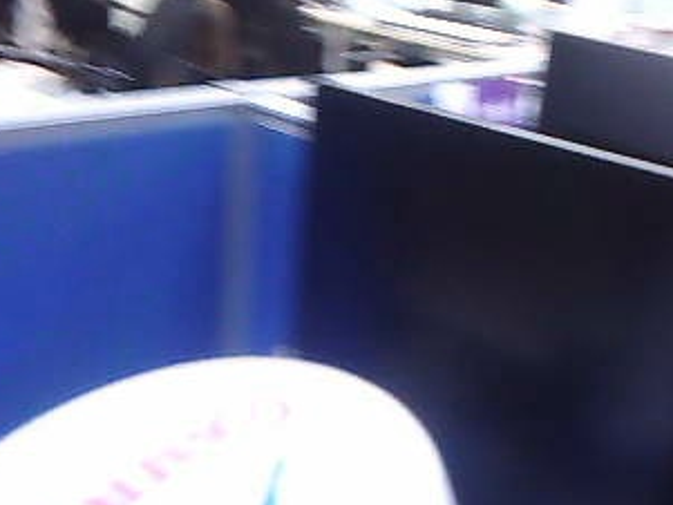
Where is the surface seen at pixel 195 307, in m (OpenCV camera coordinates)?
(-0.138, 0.055, 1.024)

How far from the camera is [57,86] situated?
8.994ft

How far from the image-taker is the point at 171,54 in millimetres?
2911

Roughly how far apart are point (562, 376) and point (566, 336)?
28 millimetres

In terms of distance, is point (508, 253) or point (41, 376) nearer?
point (508, 253)

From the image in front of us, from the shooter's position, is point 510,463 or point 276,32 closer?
point 510,463

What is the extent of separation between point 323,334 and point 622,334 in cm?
24.3

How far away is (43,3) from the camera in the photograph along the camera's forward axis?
319.3 cm

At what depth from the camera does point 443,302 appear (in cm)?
67.8

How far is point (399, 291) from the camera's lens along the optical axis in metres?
0.70

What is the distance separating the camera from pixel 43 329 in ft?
2.96

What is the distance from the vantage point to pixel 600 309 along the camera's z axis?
0.60 m

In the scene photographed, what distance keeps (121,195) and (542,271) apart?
0.44 meters

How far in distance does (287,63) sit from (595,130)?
2.54 meters

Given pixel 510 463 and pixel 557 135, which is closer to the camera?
pixel 510 463

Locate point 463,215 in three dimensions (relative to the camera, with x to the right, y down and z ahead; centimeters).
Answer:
(8.2, -2.4, 65.1)

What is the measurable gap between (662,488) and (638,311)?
0.11 meters

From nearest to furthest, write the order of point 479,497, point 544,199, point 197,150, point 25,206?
point 544,199 < point 479,497 < point 25,206 < point 197,150

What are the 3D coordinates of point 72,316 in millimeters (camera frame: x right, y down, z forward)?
(-230, 57, 920)

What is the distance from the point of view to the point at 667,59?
843 mm

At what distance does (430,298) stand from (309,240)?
108 millimetres

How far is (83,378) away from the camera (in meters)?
0.95

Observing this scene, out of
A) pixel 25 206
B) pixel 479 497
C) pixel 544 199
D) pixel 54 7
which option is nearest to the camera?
pixel 544 199
